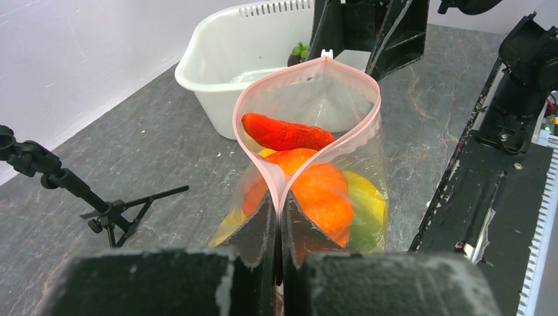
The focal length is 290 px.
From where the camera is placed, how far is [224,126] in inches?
19.91

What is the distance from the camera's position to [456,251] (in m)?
0.360

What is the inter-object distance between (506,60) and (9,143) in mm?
652

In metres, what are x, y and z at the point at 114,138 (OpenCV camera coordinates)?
(-0.363, -0.044, 0.607)

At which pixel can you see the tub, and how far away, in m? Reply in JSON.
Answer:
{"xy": [211, 62], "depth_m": 0.582}

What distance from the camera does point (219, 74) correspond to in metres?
0.609

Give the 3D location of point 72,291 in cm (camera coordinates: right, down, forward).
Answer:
(-2.3, 1.4, 3.1)

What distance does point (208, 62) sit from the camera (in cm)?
56.6

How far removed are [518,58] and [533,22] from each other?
4.7 cm

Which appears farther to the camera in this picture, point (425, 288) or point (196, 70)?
point (196, 70)

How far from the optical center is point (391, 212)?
405mm

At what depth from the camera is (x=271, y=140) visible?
0.186 metres

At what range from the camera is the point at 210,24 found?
0.572 metres

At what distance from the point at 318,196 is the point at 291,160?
0.094 ft

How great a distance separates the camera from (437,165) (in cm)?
44.4

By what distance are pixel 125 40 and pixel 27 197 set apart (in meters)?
0.401

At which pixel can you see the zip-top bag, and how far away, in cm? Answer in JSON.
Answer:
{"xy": [316, 106], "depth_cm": 22.1}

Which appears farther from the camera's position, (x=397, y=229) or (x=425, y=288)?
(x=397, y=229)
